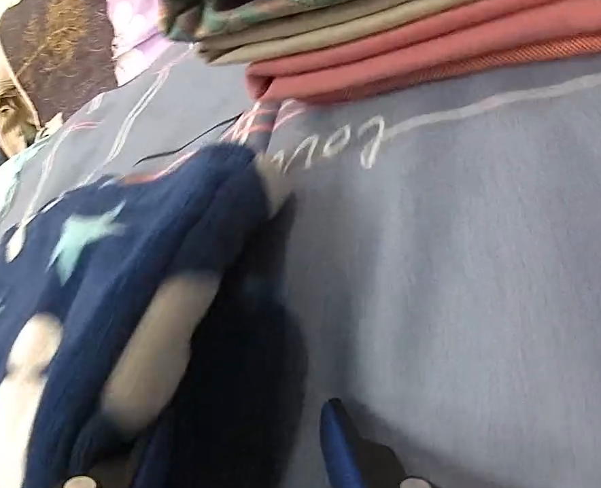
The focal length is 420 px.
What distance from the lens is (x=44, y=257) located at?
0.664 feet

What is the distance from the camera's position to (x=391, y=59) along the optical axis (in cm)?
16.8

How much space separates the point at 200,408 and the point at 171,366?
0.065 ft

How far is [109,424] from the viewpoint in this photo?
3.63 inches

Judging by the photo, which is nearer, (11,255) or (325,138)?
(325,138)

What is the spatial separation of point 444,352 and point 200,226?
0.085 m

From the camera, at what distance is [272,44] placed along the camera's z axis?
18.4cm

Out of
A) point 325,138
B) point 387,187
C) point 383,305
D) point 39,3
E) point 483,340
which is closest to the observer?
point 483,340

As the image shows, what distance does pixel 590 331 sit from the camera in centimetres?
8.3

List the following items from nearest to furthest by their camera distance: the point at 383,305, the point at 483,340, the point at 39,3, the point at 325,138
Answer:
the point at 483,340 → the point at 383,305 → the point at 325,138 → the point at 39,3

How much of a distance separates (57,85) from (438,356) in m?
1.320

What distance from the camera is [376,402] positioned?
109 mm

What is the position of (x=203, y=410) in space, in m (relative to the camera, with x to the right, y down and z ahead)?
(-0.029, 0.051, 0.119)

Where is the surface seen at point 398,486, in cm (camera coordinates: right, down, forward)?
(2.1, 4.8, 7.2)

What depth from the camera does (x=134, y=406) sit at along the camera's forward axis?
0.098 metres

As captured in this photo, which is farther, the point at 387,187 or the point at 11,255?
the point at 11,255

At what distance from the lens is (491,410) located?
0.089m

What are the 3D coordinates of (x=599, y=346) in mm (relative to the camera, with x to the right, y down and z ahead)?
(73, 21, 79)

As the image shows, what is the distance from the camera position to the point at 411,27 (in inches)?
6.09

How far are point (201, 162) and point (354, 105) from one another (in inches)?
3.15

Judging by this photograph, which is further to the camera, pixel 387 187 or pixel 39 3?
pixel 39 3

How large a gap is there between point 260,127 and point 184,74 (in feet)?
1.108

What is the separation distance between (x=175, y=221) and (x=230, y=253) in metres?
0.022
